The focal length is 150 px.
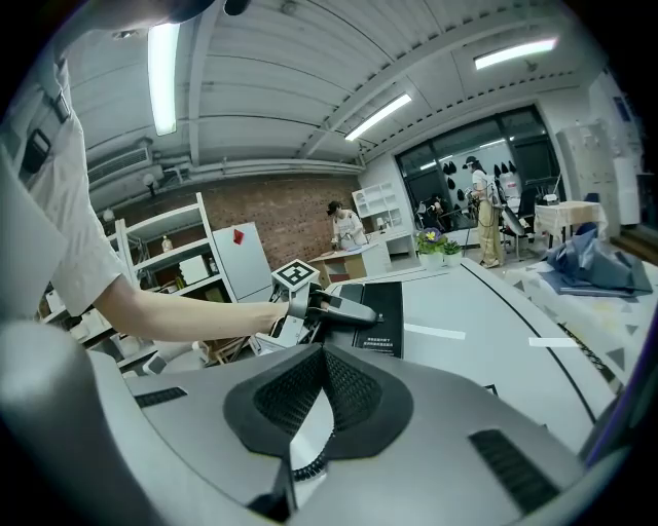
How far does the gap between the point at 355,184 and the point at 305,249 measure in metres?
2.432

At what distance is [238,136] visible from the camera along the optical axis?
1.696m

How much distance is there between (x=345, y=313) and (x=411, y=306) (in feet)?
0.737

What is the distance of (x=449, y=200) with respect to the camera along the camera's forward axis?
2764 millimetres

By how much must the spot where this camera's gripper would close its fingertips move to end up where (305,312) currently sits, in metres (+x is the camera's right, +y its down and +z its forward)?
(-0.022, 0.013, 0.119)

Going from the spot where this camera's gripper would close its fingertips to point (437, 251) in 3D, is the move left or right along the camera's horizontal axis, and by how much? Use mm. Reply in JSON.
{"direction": "right", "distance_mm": 371}

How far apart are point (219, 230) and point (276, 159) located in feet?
5.123

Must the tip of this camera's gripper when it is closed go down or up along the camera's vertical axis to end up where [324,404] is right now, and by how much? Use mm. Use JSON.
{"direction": "down", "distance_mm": 145}

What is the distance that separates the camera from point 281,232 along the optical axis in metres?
2.682

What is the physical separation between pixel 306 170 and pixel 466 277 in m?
3.231

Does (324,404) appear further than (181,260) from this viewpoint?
No

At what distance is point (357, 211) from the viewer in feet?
12.249

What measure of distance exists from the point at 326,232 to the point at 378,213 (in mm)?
1403

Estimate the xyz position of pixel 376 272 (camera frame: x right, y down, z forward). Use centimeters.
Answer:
(69.7, 5.9, 205.3)

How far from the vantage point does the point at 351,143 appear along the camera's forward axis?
9.229 ft

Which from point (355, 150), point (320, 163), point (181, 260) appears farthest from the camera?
point (355, 150)

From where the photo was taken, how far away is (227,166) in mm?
1797

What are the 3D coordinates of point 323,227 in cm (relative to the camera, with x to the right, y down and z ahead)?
(-4.6, -86.2, 321.0)

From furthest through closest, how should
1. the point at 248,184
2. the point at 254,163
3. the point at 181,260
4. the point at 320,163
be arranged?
the point at 320,163
the point at 248,184
the point at 254,163
the point at 181,260

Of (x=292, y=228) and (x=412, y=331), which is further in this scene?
(x=292, y=228)

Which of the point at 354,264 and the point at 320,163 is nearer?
the point at 354,264

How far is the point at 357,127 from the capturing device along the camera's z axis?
186.6 centimetres

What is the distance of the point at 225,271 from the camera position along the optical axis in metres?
1.598

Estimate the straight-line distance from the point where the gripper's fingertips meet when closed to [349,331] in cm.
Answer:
14.3

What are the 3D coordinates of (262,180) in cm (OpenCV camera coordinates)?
(-114.2, -160.7, 249.9)

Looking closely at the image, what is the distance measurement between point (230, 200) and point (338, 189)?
2427 millimetres

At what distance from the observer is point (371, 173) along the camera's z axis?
3.613 m
